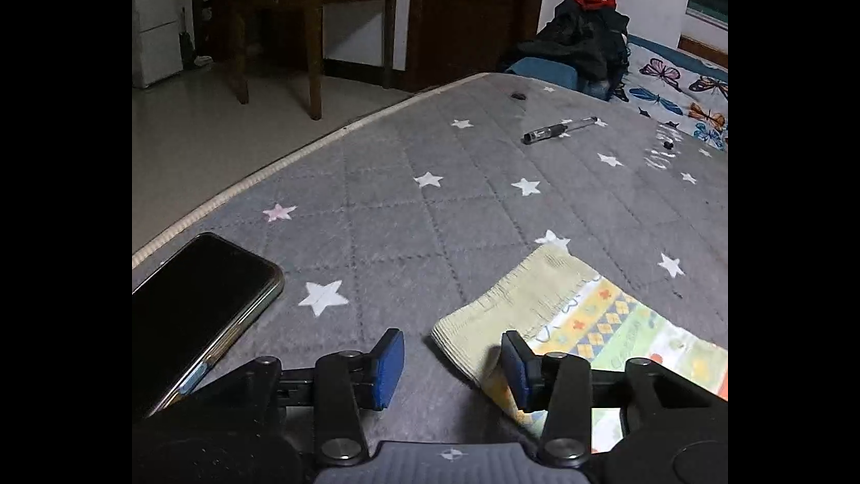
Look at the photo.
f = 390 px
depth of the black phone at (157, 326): 15.7 centimeters
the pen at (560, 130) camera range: 38.9 centimeters
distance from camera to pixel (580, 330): 18.0 centimeters
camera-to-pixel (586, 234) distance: 25.5 centimeters
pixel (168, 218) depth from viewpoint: 135.0 centimeters
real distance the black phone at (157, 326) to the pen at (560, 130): 40.0 centimeters
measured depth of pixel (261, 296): 18.3 centimeters
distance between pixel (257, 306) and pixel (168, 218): 156.2 centimeters
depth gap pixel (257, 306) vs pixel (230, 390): 10.6 centimeters
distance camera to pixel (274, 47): 303.7 centimeters
